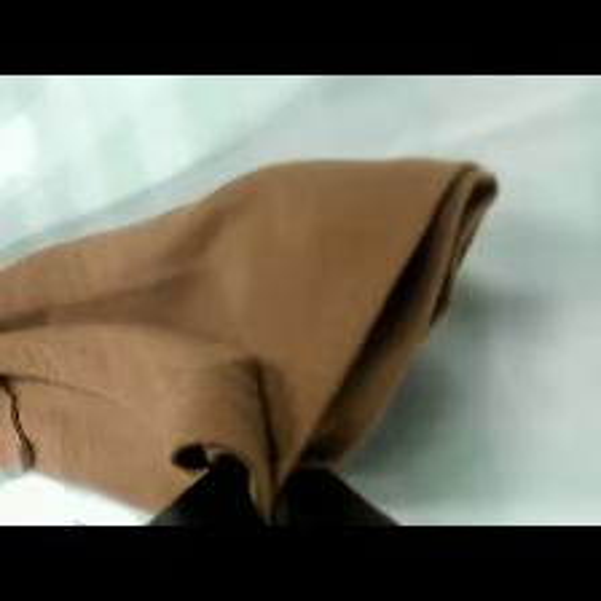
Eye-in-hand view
What depth would a depth sensor at the camera report for the spot at pixel (578, 253)?
[A] 0.160 metres
[B] 0.109 metres
A
Does the spot at pixel (583, 258) fall at a range of less than 0.07 metres from the camera?
[A] No
[B] Yes
A
How far is the spot at pixel (578, 253) to the spot at pixel (481, 427)?
[A] 0.040 metres
[B] 0.065 metres
B
So how far away from us is the spot at pixel (481, 427) in this picture?
[A] 0.198 metres
[B] 0.106 metres
A
More than 0.082 metres between the camera and the spot at pixel (497, 317)?
[A] No
[B] Yes
B
Distance from the spot at pixel (497, 170) to the spot at pixel (551, 435)?
[A] 0.041 metres
[B] 0.079 metres
B
How far does the spot at pixel (497, 170) lie from the point of view of this shot?
[A] 0.287 metres
[B] 0.169 metres
[C] 0.100 metres
B
Depth to the spot at pixel (545, 403), please.
[A] 0.287 metres
[B] 0.180 metres
B
